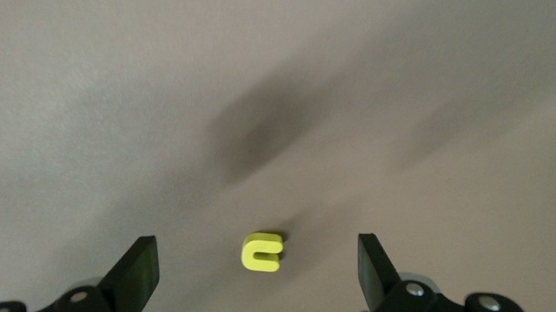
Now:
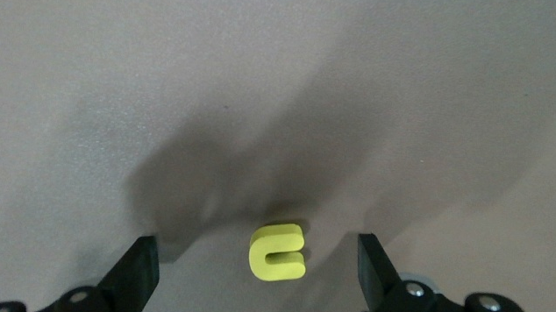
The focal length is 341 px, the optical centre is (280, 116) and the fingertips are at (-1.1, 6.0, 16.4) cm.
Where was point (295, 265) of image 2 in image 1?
[272, 263]
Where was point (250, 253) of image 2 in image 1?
[243, 251]
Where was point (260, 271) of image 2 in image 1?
[247, 263]
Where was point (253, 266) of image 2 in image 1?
[244, 260]
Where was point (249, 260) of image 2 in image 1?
[241, 255]
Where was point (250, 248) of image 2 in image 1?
[243, 247]
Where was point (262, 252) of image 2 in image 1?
[251, 251]
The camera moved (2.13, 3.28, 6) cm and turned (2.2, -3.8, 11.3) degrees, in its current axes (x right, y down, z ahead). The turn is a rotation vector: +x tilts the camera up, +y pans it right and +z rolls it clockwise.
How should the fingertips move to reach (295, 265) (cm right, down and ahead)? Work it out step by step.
Same point in image 1: (272, 263)
Lens distortion: small
With the camera's turn undone = (272, 263) rotated by (-2.2, 3.8, -11.3) degrees = (325, 276)
Shift in x = 325 - 295 = 30 px
Pixels from centre = 325 - 280 = 45 px
Depth = (focal length * move right - pixels from centre * move ahead) / shift = (341 * 2.13 - 45 * 6) / 30 = (726.33 - 270) / 30 = 456.33 / 30 = 15.2 cm
Right of the camera = (x - centre x) * depth / focal length = (295 - 280) * 15.2 / 341 = 0.7 cm
Down from the camera = (y - centre y) * depth / focal length = (265 - 116) * 15.2 / 341 = 6.6 cm
From the fingertips = (right, down, depth) - fingertips = (0.7, 6.6, 15.2) - (-1.1, 6.0, 16.4) = (1.8, 0.6, -1.2) cm
Between the fingers? yes
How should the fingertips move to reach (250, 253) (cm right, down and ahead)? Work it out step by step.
Same point in image 1: (243, 251)
Lens distortion: small
With the camera's turn undone = (243, 251) rotated by (-2.2, 3.8, -11.3) degrees = (294, 268)
Shift in x = 294 - 250 = 44 px
Pixels from centre = 294 - 280 = 14 px
Depth = (focal length * move right - pixels from centre * move ahead) / shift = (341 * 2.13 - 14 * 6) / 44 = (726.33 - 84) / 44 = 642.33 / 44 = 14.6 cm
Right of the camera = (x - centre x) * depth / focal length = (250 - 280) * 14.6 / 341 = -1.3 cm
Down from the camera = (y - centre y) * depth / focal length = (253 - 116) * 14.6 / 341 = 5.9 cm
From the fingertips = (right, down, depth) - fingertips = (-1.3, 5.9, 14.6) - (-1.1, 6.0, 16.4) = (-0.2, -0.1, -1.8) cm
Between the fingers? yes
